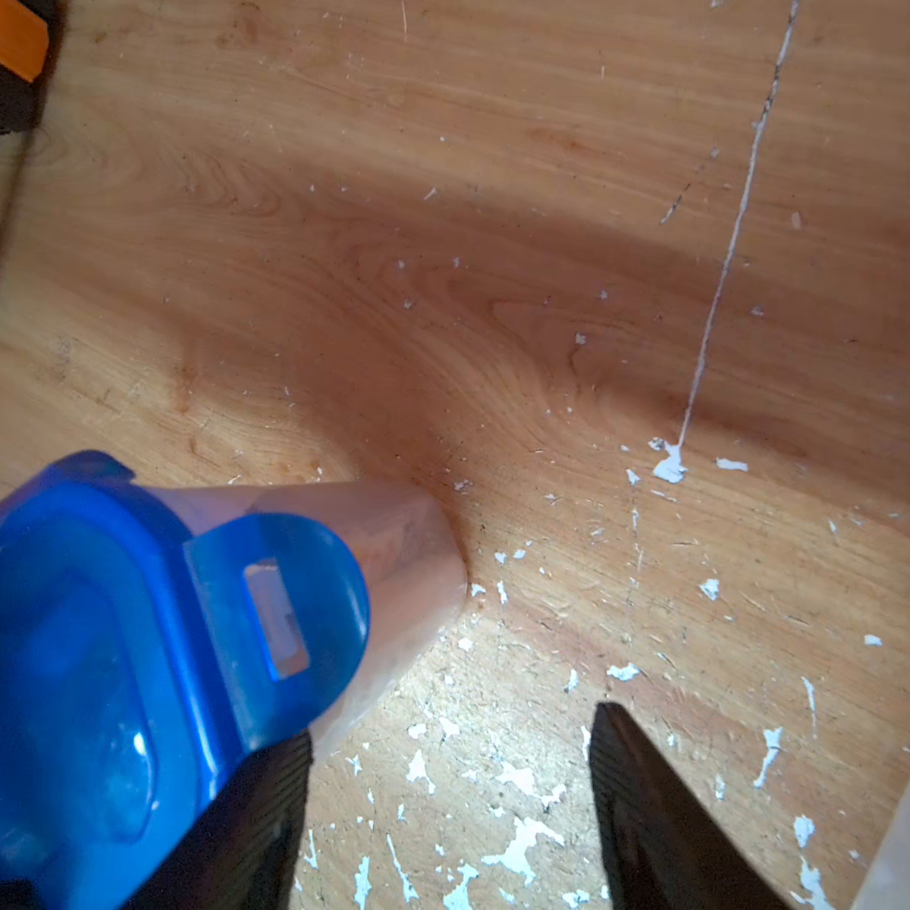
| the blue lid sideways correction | left by 6.9 centimeters |
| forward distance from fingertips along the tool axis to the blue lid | 0.8 centimeters |
